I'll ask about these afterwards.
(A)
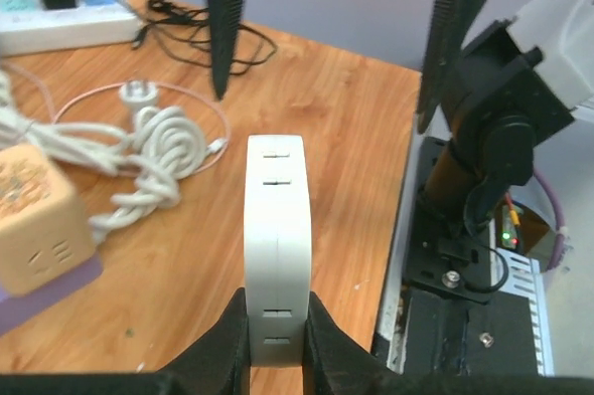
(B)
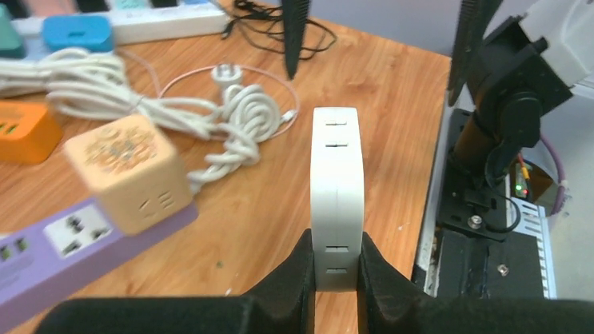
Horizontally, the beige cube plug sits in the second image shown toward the left.
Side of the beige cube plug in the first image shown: left.
